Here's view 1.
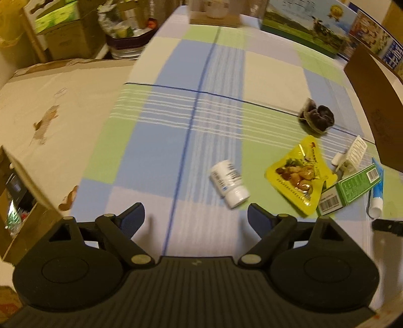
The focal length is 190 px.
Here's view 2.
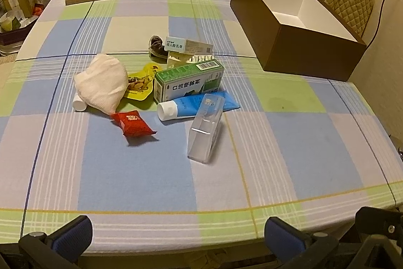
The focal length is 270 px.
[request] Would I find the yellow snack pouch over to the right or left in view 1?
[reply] right
